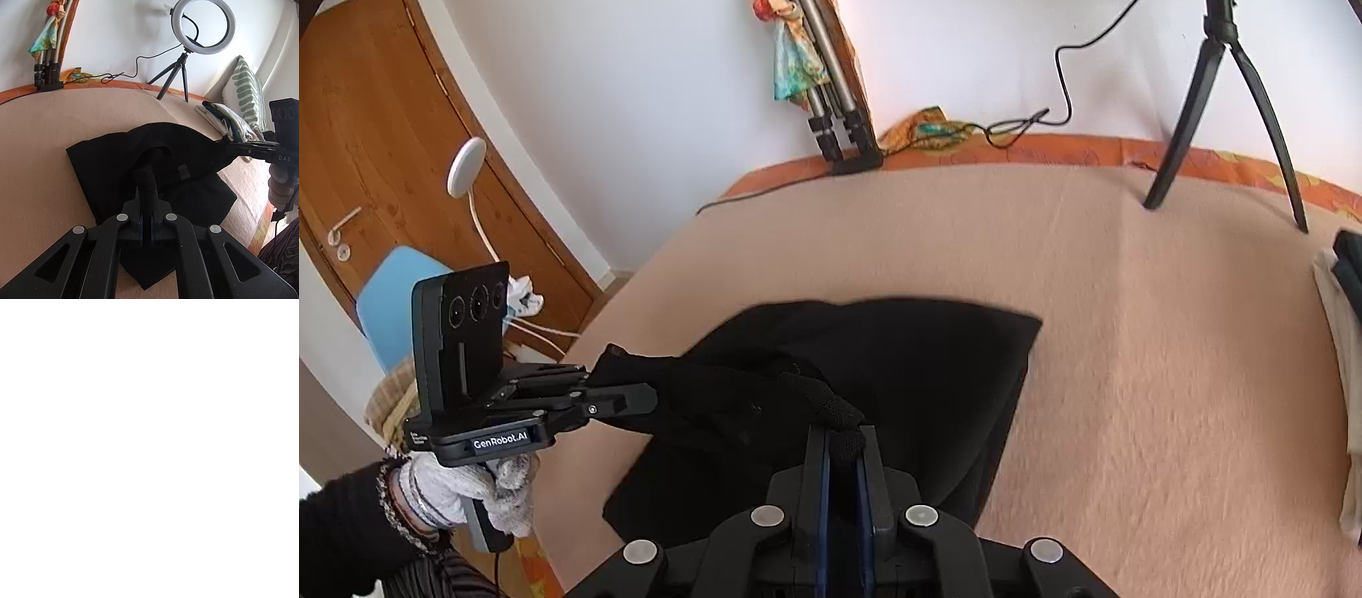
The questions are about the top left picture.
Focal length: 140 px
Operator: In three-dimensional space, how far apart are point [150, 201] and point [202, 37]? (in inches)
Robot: approx. 28.0 inches
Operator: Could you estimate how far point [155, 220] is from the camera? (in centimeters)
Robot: approx. 7.9 centimeters
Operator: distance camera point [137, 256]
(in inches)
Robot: approx. 4.6 inches
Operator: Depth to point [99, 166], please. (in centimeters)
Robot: approx. 18.3 centimeters
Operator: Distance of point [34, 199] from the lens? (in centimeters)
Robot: approx. 11.8 centimeters
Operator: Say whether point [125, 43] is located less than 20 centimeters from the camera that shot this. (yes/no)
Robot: no
